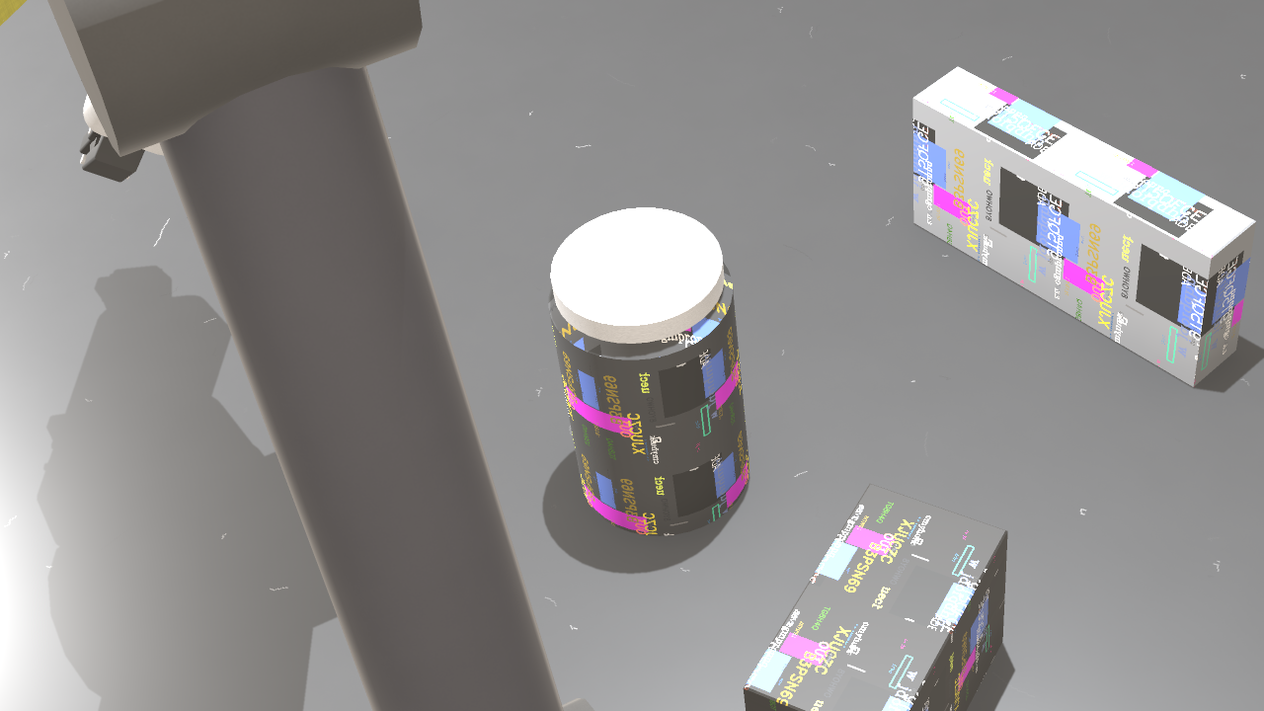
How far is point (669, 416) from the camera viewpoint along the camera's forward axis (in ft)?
2.99

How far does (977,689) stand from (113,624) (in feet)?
1.37

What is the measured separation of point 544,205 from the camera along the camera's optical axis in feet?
3.81

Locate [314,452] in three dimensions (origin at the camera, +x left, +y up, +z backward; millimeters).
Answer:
(95, -29, -592)

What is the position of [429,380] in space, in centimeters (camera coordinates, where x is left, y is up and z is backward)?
(6.1, -0.8, -59.3)

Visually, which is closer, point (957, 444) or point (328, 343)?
point (328, 343)

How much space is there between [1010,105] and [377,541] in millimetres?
547

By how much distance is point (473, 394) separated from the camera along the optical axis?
3.477 feet

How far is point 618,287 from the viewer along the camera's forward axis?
0.89 m

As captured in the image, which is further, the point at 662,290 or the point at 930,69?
the point at 930,69

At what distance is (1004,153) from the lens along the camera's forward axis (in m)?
1.02

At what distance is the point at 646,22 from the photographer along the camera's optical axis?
1.28 metres

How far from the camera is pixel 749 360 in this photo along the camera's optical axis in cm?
105.6

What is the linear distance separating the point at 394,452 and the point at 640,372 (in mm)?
306

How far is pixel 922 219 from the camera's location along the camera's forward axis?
1109 mm

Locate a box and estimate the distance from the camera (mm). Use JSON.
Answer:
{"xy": [1081, 224], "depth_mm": 1006}

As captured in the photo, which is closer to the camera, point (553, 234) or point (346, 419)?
point (346, 419)

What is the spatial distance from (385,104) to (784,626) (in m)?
0.54
